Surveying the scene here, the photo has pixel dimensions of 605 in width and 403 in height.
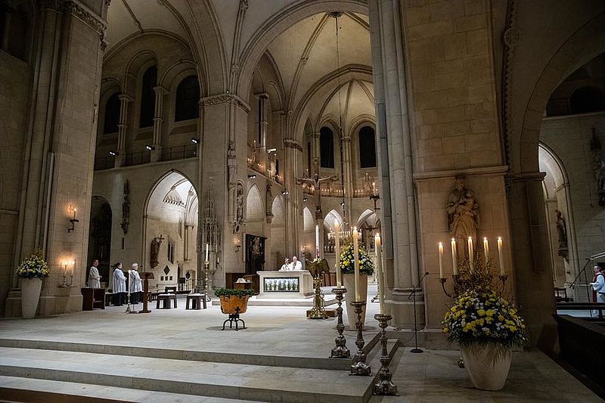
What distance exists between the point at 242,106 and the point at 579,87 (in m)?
13.4

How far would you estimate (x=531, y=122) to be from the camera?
7.62 meters

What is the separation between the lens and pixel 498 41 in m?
7.36

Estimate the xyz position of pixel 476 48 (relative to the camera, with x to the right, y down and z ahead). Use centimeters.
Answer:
(292, -257, 664)

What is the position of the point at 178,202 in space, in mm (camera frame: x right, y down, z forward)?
(-6811, 42, 21781)

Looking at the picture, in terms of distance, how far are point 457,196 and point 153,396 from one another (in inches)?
197

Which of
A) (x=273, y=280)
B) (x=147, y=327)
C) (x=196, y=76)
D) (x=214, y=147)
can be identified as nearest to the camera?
(x=147, y=327)

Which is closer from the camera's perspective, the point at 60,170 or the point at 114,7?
the point at 60,170

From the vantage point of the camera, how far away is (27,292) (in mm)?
9391

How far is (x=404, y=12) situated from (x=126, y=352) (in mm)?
7107

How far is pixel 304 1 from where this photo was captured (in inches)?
675

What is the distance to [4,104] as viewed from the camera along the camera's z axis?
10.2 m

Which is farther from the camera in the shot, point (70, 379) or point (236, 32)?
point (236, 32)

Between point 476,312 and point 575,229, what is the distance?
12644mm

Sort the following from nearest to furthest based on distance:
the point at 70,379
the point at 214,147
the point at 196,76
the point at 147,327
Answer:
the point at 70,379
the point at 147,327
the point at 214,147
the point at 196,76

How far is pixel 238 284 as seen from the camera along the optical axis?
1359cm

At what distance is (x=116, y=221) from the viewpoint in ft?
63.7

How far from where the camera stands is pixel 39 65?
420 inches

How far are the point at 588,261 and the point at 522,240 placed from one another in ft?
23.7

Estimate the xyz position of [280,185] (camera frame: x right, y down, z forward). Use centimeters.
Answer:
(-125, -92, 2302)

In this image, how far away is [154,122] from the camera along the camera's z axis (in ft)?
64.2

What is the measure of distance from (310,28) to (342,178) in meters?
11.5

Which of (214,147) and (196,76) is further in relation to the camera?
(196,76)
